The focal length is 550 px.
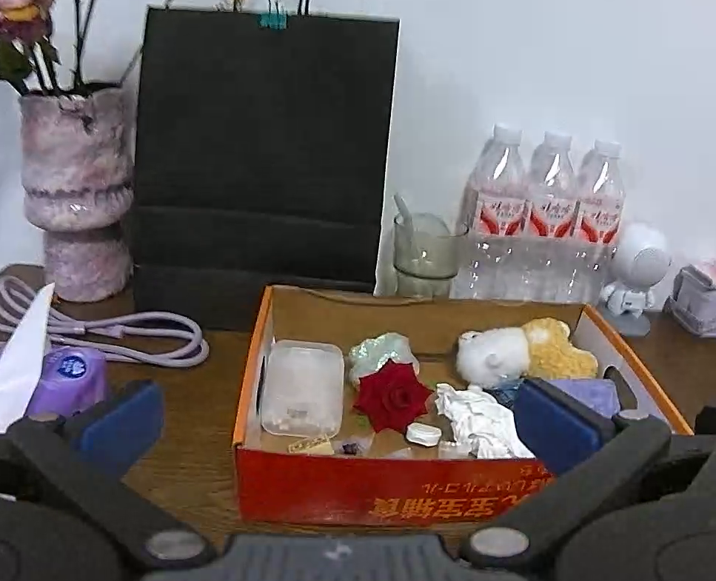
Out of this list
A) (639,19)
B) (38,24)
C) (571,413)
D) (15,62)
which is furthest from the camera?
(639,19)

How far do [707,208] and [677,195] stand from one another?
0.193ft

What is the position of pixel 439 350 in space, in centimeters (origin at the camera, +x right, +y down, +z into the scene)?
(8.0, 5.9, 54.0)

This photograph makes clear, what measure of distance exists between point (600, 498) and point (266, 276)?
498mm

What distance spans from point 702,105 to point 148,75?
651 millimetres

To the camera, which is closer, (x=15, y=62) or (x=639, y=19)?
(x=15, y=62)

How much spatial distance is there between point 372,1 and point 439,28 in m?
0.078

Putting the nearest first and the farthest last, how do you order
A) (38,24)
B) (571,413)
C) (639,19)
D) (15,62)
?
(571,413) → (38,24) → (15,62) → (639,19)

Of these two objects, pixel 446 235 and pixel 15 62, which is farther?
pixel 446 235

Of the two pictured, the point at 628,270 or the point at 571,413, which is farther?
the point at 628,270

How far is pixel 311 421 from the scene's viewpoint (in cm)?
41.6

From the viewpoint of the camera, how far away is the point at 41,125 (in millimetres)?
471

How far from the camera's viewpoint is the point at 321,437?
417 mm

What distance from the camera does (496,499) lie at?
34.0 centimetres

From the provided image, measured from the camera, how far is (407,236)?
0.628 m

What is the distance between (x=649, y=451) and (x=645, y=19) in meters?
0.647

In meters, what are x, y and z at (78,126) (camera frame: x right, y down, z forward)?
(-0.276, -0.158, 0.481)

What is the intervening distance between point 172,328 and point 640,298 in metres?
0.552

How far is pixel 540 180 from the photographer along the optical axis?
598 mm

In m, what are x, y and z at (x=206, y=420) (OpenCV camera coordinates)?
(-0.122, 0.107, 0.431)

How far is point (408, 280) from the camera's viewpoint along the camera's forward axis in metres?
0.619

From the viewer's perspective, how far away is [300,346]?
0.466m

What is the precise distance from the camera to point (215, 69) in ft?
1.545
